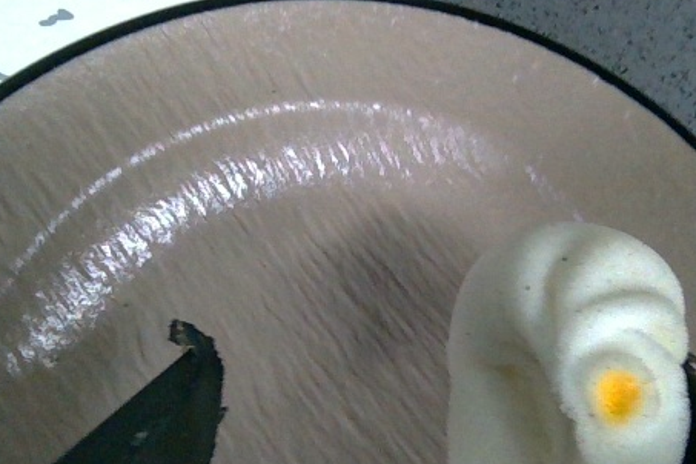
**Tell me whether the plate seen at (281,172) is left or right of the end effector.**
left

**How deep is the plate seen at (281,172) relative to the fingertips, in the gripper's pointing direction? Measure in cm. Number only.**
6.6

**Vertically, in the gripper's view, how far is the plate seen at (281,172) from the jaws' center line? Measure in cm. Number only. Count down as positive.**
-0.4

